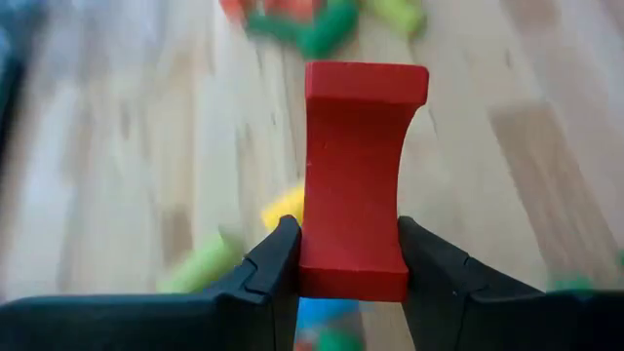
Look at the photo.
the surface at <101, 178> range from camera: 31.3 cm
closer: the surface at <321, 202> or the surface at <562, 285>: the surface at <321, 202>
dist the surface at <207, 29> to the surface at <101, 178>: 19.9 cm
